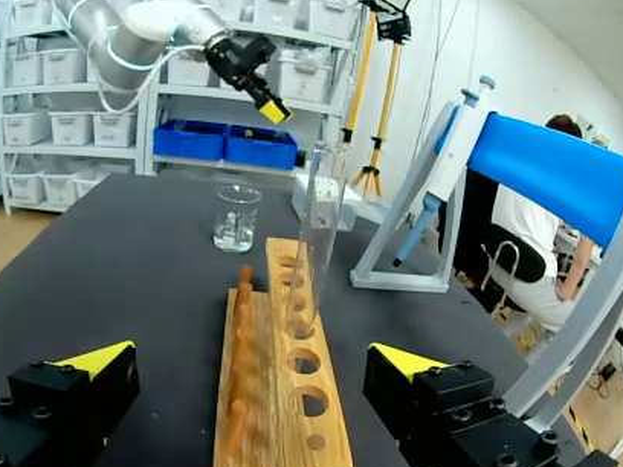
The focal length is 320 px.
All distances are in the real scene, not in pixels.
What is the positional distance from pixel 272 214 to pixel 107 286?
355 mm

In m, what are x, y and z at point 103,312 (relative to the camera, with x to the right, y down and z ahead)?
(-0.213, 0.083, 0.276)

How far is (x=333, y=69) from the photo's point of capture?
2029mm

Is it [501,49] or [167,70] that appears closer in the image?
[167,70]

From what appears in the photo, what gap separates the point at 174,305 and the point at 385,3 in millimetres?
1859

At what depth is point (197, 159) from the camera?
1.758 metres

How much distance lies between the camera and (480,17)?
2177 millimetres

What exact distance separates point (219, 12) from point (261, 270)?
1777mm

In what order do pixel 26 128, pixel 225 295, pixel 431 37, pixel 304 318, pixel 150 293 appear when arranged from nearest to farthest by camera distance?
pixel 304 318, pixel 150 293, pixel 225 295, pixel 26 128, pixel 431 37

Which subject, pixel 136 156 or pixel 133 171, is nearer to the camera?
pixel 136 156

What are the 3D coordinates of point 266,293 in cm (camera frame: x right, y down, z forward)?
(-4.9, 6.7, 35.0)

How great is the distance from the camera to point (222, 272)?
40.1 centimetres

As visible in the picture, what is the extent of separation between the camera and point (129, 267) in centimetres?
35.7

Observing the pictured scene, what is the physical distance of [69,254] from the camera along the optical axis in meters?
0.345

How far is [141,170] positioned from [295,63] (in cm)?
112.6

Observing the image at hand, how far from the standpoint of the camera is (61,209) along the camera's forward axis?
1.701 meters

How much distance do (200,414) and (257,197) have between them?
1.005ft

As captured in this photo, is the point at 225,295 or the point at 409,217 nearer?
the point at 225,295

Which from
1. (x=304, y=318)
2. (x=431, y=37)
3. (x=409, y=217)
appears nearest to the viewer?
(x=304, y=318)

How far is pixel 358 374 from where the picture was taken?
0.959 feet

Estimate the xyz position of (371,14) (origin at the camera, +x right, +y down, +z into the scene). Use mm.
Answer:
(408, -1255, 1541)

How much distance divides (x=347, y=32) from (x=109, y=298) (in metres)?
1.900

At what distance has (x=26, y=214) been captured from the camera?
1.676m
